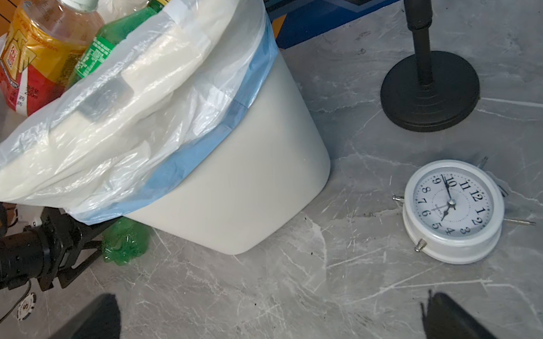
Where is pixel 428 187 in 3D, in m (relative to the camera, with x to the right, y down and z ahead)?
(0.157, 0.015, 0.316)

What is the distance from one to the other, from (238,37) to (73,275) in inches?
17.96

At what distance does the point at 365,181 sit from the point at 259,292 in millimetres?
180

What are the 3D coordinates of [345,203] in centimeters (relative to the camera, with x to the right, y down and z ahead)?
(9.0, 3.7, 39.1)

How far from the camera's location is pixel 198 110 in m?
0.204

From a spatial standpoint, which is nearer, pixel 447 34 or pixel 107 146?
pixel 107 146

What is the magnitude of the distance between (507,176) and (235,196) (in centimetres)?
27.7

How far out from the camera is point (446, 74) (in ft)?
1.246

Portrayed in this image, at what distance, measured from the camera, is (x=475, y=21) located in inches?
16.24

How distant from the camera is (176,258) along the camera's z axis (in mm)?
473

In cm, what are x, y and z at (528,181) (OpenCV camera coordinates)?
(25.6, 1.0, 31.4)

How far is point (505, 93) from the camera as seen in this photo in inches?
14.05

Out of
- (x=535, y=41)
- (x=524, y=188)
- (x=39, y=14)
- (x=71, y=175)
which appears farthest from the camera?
(x=535, y=41)

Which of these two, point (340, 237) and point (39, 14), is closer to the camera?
point (39, 14)

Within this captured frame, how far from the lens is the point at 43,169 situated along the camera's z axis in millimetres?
172

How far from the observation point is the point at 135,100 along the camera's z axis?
16.7 cm

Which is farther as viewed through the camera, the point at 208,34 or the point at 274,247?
the point at 274,247

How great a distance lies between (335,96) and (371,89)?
5.4cm

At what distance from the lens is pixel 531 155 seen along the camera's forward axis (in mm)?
321

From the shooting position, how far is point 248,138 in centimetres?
25.6

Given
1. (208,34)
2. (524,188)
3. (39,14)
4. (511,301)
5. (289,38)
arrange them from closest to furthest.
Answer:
(208,34) < (39,14) < (511,301) < (524,188) < (289,38)

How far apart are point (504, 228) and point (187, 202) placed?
299 millimetres

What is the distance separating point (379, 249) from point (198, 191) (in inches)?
8.17
